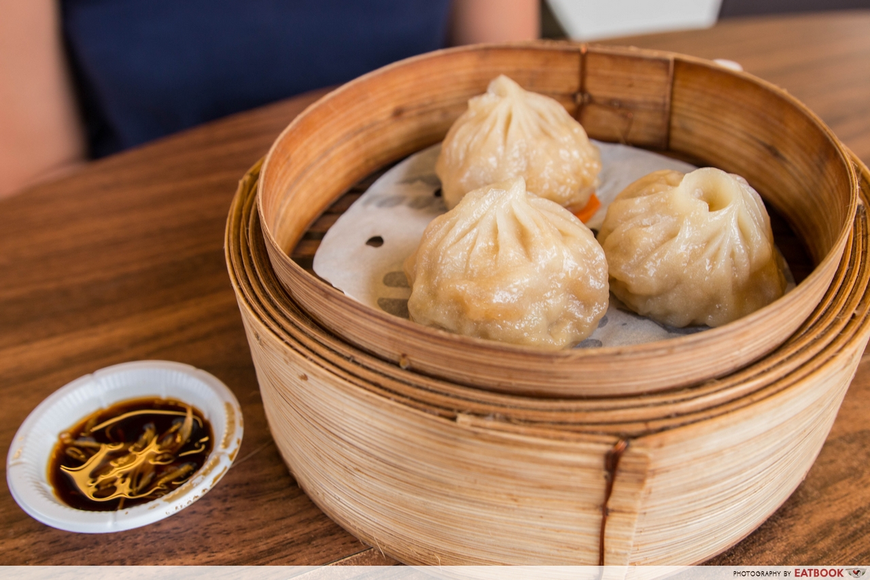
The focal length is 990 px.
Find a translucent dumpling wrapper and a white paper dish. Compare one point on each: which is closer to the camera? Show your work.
Translucent dumpling wrapper: pixel (509, 270), depth ≈ 25.4 cm
White paper dish: pixel (107, 396), depth ≈ 29.1 cm
Compare the depths: 25.4 < 29.1
Answer: translucent dumpling wrapper
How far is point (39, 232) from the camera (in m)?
0.366
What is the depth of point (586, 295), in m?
0.258
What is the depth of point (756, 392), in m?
0.213
